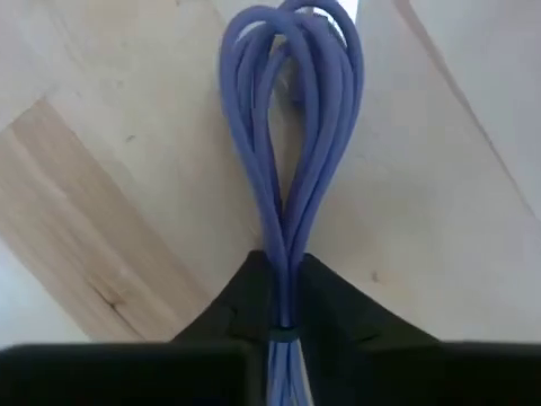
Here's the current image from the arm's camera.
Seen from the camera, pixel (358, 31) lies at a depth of 0.096 m.
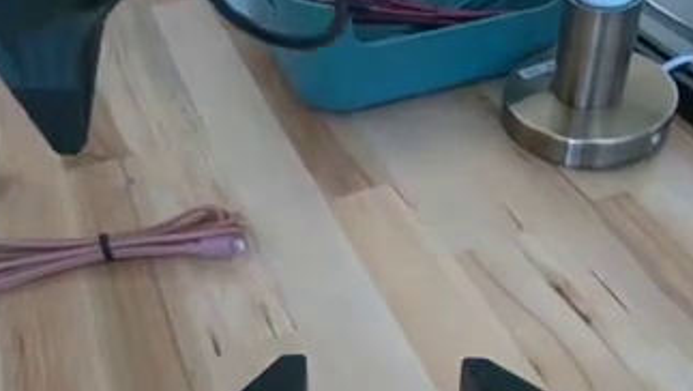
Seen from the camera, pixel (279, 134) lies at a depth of 0.428 m.
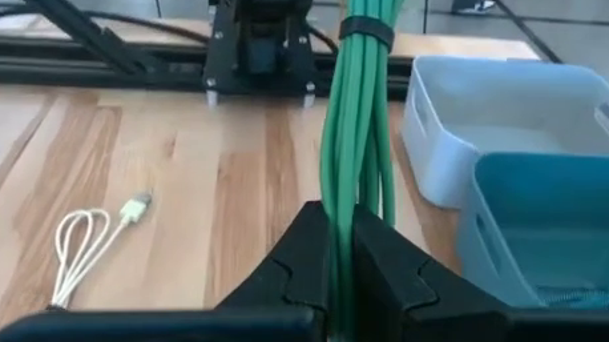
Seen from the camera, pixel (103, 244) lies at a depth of 0.325 m.
